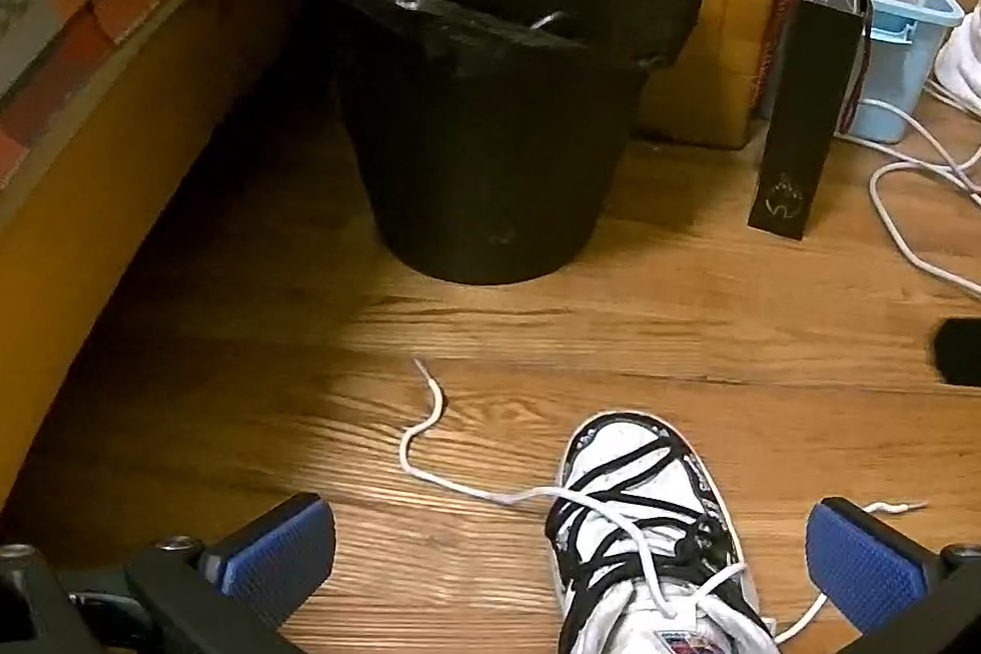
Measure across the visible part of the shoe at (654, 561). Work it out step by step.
Actual size ≈ 9.9 cm
Opposite edges: (553, 565), (745, 558)
Size in pixels = √((745 − 553)² + (565 − 558)²) = 192 px
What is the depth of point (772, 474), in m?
0.483
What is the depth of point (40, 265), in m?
0.326
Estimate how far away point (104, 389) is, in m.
0.477
